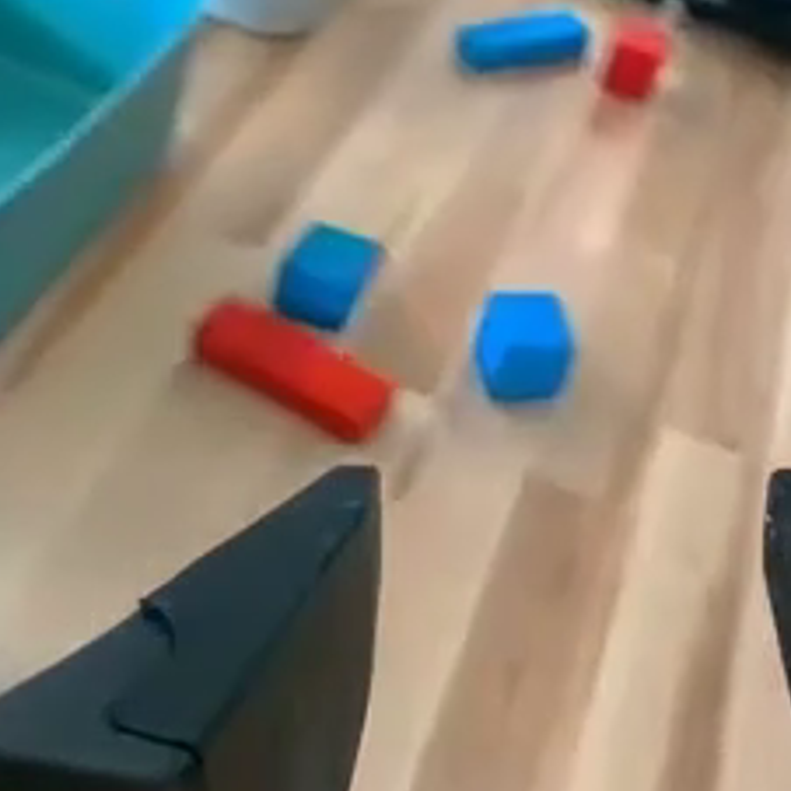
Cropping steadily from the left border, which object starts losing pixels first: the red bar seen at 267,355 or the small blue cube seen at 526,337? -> the red bar
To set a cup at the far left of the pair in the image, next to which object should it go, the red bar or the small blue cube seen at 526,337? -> the red bar
